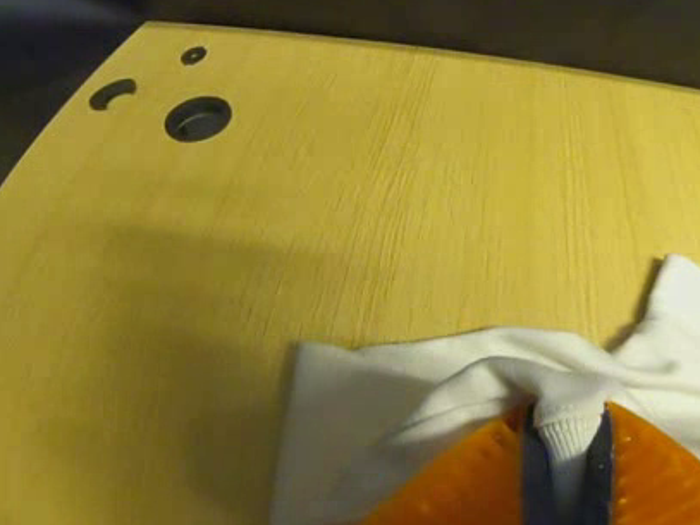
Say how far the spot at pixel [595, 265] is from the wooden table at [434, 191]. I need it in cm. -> Approx. 12.0 cm.
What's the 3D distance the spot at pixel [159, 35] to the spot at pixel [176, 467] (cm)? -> Approx. 43.2 cm.
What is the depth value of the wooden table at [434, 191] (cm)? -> Approx. 36.2 cm.
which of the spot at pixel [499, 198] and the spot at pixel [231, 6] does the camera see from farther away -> The spot at pixel [231, 6].
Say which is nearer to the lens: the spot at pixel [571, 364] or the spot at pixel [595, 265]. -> The spot at pixel [571, 364].
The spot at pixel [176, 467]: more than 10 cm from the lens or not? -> Yes.
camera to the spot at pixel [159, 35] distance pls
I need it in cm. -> Approx. 49.0 cm.
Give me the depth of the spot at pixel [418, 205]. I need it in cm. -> Approx. 35.7 cm.
